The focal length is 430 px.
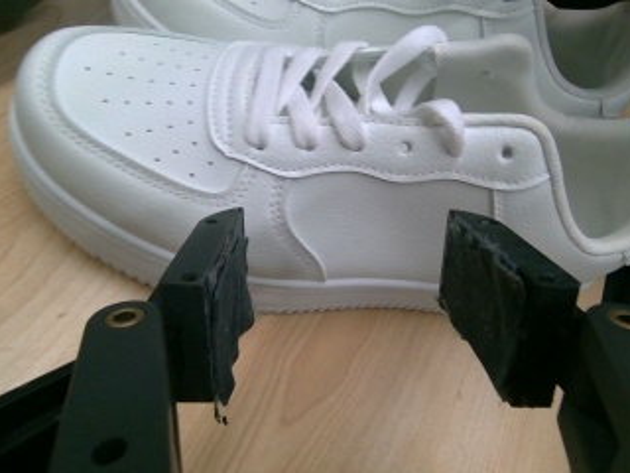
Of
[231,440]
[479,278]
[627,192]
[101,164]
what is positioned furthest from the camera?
[627,192]

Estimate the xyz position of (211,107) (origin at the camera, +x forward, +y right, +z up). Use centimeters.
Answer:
(14.8, -3.6, 4.5)

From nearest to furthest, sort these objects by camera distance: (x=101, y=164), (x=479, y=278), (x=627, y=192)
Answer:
(x=479, y=278)
(x=101, y=164)
(x=627, y=192)

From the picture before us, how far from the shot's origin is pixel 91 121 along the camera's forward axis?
14.1cm

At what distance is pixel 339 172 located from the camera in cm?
14.7

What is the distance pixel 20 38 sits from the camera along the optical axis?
21.0 centimetres

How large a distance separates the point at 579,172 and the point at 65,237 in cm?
22.8

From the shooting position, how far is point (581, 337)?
2.79 inches

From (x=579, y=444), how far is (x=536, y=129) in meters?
0.105

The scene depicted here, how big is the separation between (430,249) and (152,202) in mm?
103

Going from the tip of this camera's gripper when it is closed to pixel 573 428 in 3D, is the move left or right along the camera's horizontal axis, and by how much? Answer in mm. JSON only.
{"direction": "right", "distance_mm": 36}

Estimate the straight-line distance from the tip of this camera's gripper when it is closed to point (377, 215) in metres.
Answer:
0.048

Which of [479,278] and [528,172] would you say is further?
[528,172]

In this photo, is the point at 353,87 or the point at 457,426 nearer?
the point at 353,87

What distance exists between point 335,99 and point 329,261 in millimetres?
59

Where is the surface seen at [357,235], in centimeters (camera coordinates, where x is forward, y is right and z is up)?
(15.9, 1.6, 0.0)

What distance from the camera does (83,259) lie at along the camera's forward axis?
0.173m

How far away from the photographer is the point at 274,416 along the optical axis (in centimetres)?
17.1

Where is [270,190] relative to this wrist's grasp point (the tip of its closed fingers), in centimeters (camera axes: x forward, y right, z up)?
(3.5, -2.2, 1.8)

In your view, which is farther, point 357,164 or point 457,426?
point 457,426

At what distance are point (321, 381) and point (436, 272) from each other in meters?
0.067

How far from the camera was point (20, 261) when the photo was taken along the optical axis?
164 mm

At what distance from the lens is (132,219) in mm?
147

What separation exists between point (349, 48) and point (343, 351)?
4.97 inches

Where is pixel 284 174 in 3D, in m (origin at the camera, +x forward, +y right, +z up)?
(0.146, -0.011, 0.021)

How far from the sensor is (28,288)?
16.1 cm

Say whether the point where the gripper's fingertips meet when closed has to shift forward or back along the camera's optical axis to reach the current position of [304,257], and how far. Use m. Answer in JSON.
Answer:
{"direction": "forward", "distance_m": 0.049}
